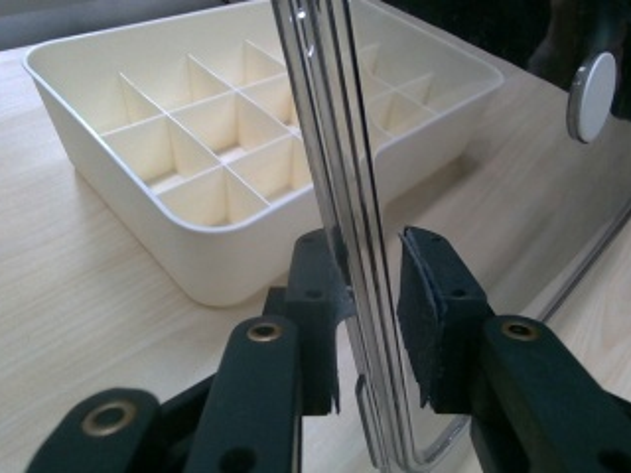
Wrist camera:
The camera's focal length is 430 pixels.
### Which one is closer to the lens, the spot at pixel x=365, y=255 or the spot at pixel x=28, y=450, in this image?
spot at pixel x=365, y=255

### Compare the depth of the spot at pixel x=10, y=223 and the spot at pixel x=355, y=308; which is closer to the camera?
spot at pixel x=355, y=308

### What distance separates the spot at pixel x=206, y=103 from the camera in millimeters? Just the number.
302

